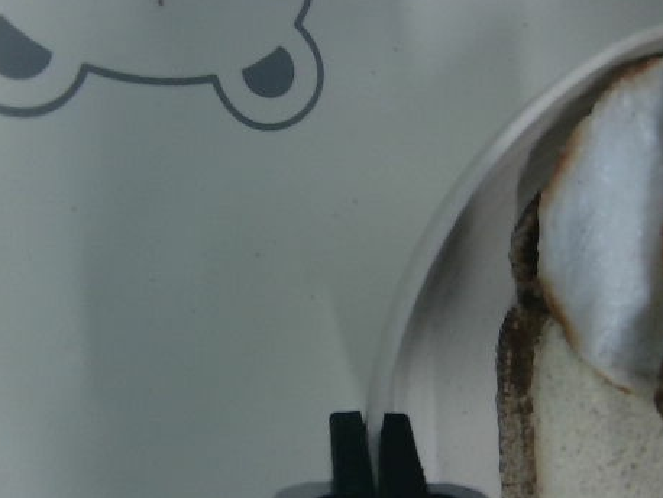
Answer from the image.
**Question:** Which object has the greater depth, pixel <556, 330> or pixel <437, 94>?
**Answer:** In this photo, of pixel <556, 330> and pixel <437, 94>, the more distant one is pixel <437, 94>.

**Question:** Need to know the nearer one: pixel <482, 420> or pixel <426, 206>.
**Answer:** For pixel <482, 420> versus pixel <426, 206>, closer to the camera is pixel <482, 420>.

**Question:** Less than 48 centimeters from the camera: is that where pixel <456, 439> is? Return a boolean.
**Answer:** True

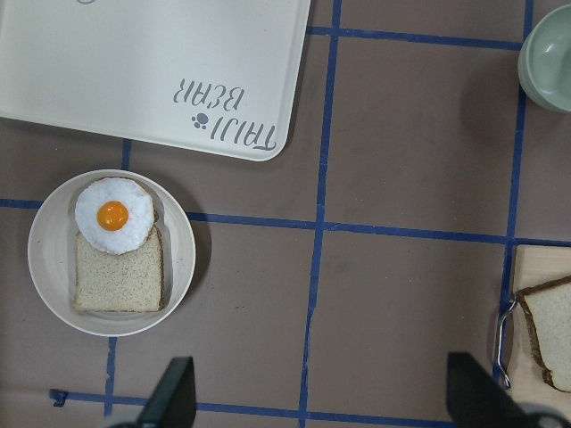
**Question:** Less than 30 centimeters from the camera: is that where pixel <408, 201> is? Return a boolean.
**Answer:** False

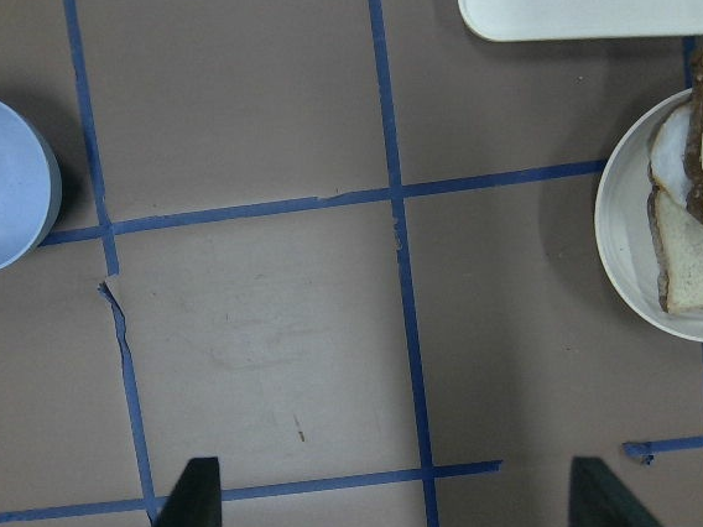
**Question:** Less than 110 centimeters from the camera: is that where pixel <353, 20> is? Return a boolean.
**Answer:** True

